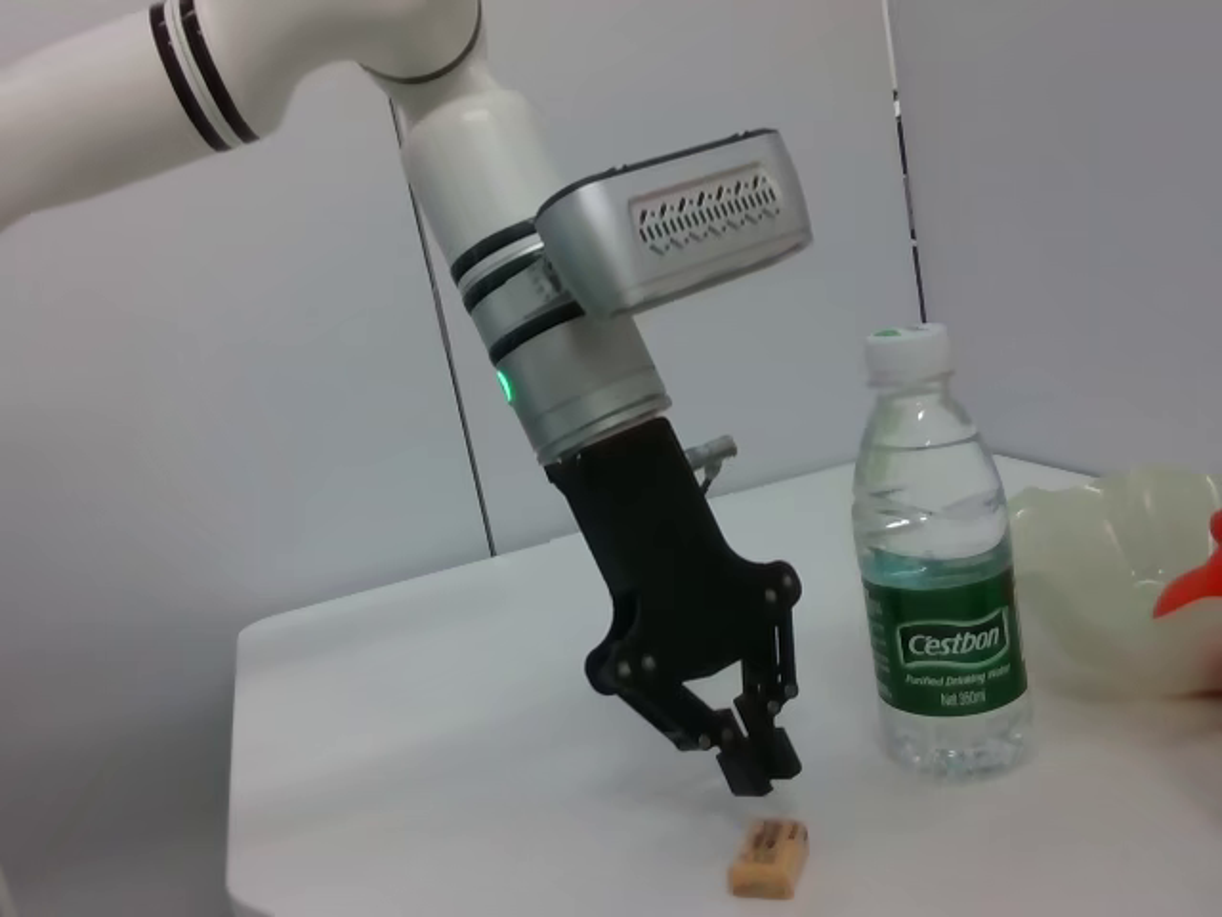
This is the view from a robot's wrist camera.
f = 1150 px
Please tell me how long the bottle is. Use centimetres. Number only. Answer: 18.0
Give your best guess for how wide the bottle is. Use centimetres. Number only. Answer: 5.7
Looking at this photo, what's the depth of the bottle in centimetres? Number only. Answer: 44.6
